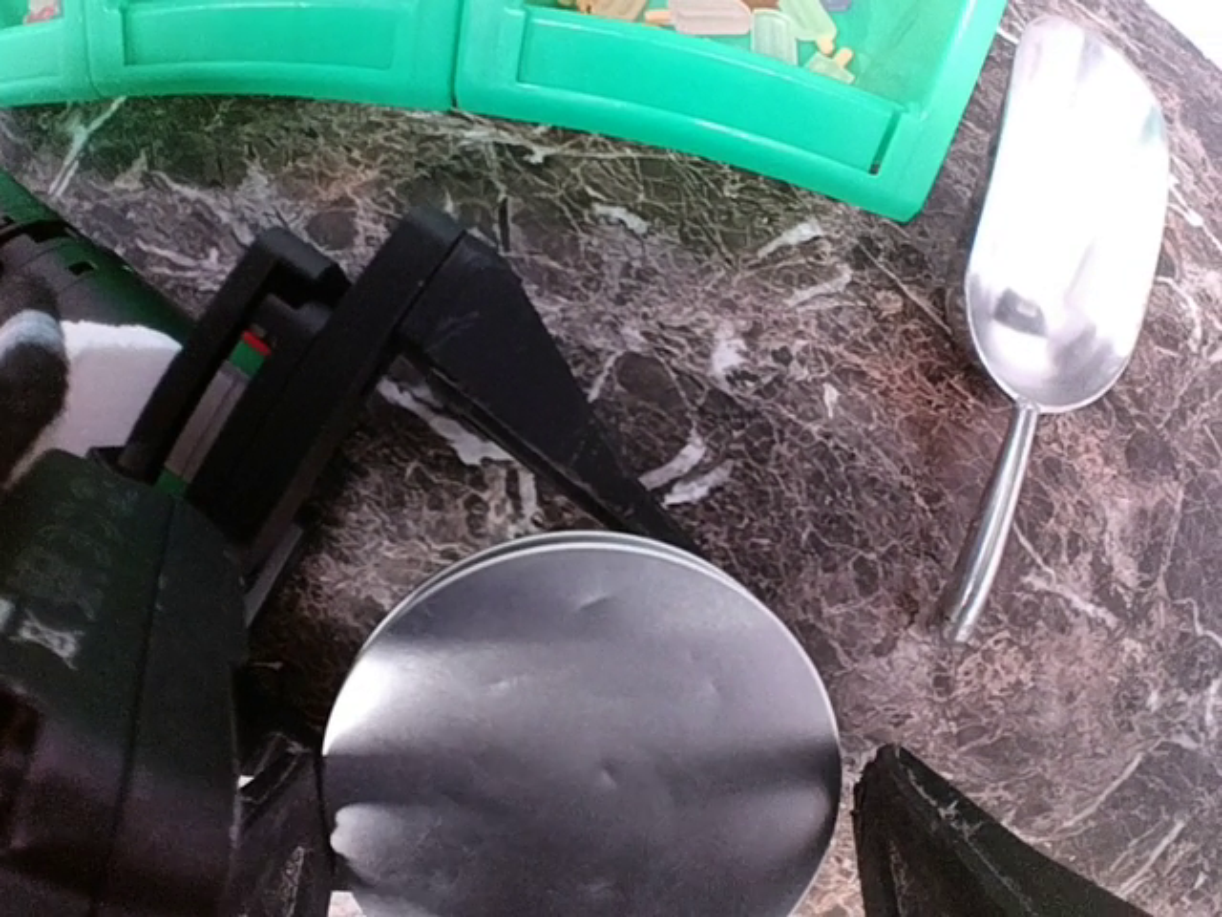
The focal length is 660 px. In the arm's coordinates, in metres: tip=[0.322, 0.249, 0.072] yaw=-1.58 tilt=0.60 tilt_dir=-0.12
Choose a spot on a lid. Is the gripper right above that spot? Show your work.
Lid: at (579, 726)
Where the gripper would land: (595, 792)
Gap right in the picture ≈ -0.002 m
Gap up in the picture ≈ 0.013 m
Picture right, in the arm's axes = (cos(yaw), sin(yaw)) = (cos(-1.58), sin(-1.58)) = (-0.009, -1.000)
Picture up, in the arm's axes = (-sin(yaw), cos(yaw)) = (1.000, -0.009)
Move = gap right × picture right + gap up × picture up = -0.002 × (-0.009, -1.000) + 0.013 × (1.000, -0.009) = (0.013, 0.002) m
Target = tip + move = (0.322, 0.249) + (0.013, 0.002) = (0.335, 0.251) m
Length of the move = √(0.013² + 0.002²) = 0.013 m
Lined up (within 0.02 m)? 0.013 < 0.02, so yes
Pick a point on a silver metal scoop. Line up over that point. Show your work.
Silver metal scoop: at (1062, 262)
Where the gripper would land: (595, 792)
Gap right in the picture ≈ 0.133 m
Gap up in the picture ≈ 0.113 m
Picture right, in the arm's axes = (cos(yaw), sin(yaw)) = (cos(-1.58), sin(-1.58)) = (-0.009, -1.000)
Picture up, in the arm's axes = (-sin(yaw), cos(yaw)) = (1.000, -0.009)
Move = gap right × picture right + gap up × picture up = 0.133 × (-0.009, -1.000) + 0.113 × (1.000, -0.009) = (0.112, -0.134) m
Target = tip + move = (0.322, 0.249) + (0.112, -0.134) = (0.434, 0.115) m
Length of the move = √(0.112² + (-0.134)²) = 0.175 m
Already lined up (within 0.02 m)? 0.175 ≥ 0.02, so no
